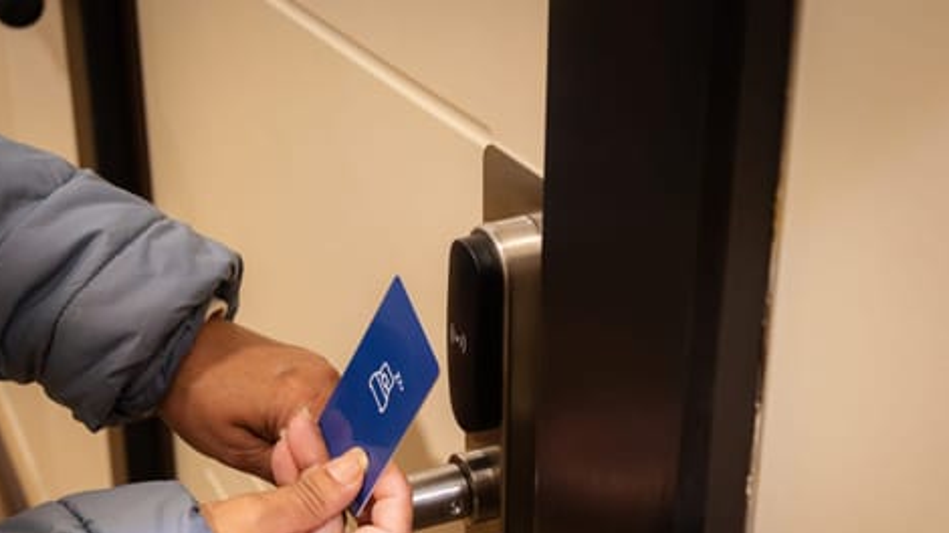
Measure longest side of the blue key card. approximately 9.4 cm
